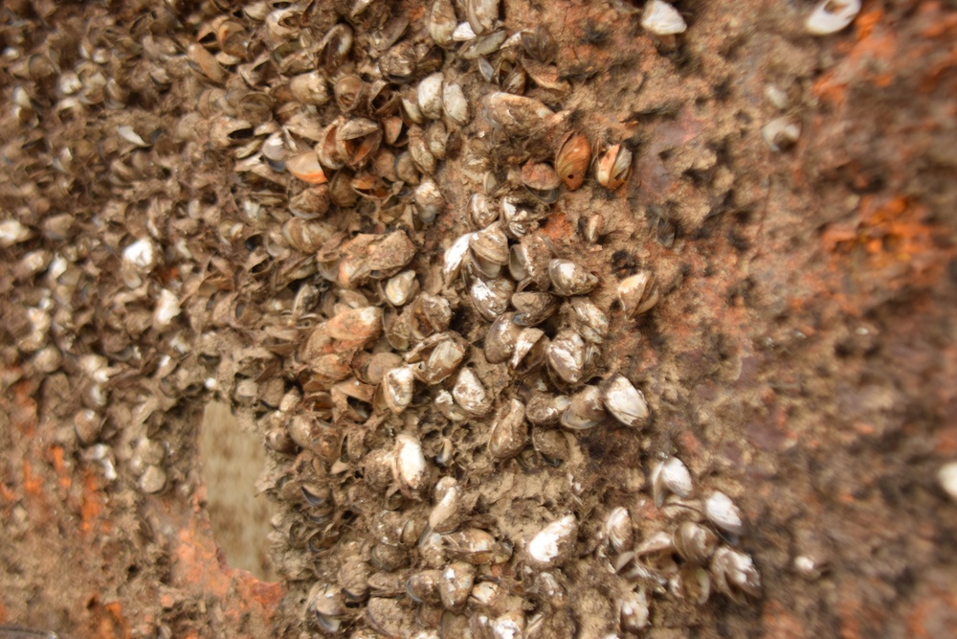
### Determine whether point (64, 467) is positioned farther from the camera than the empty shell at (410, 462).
yes

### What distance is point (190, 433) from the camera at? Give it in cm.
About 37.3 cm from the camera.

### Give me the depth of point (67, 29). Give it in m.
0.399 m from the camera.

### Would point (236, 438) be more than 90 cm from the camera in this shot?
no

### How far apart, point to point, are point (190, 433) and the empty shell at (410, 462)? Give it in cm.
I'd say 11.3 cm.

